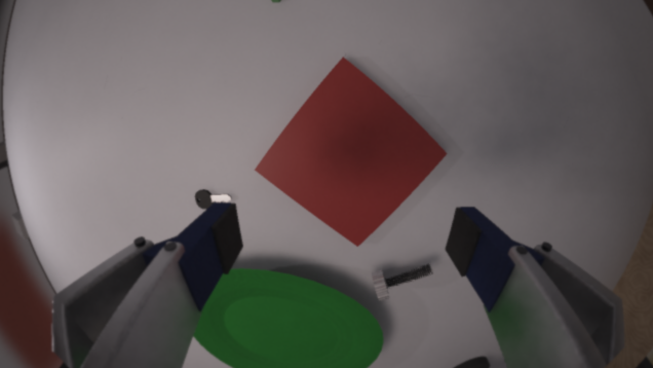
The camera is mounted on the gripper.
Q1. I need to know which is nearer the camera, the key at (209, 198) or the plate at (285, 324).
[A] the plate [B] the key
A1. [B]

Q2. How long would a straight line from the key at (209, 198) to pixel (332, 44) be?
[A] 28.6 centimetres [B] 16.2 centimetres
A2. [B]

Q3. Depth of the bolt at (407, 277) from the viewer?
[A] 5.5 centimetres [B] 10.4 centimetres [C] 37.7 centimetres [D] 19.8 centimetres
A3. [D]

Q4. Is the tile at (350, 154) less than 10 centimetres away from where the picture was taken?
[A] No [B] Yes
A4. [A]

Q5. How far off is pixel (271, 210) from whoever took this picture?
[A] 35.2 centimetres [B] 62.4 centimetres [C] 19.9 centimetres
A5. [C]

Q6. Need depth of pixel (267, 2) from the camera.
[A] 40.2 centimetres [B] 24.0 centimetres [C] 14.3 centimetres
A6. [C]

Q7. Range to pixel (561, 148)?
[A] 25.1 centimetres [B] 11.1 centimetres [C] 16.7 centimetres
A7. [C]

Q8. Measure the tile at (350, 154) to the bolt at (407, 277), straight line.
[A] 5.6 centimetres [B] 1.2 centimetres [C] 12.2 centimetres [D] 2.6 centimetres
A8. [C]

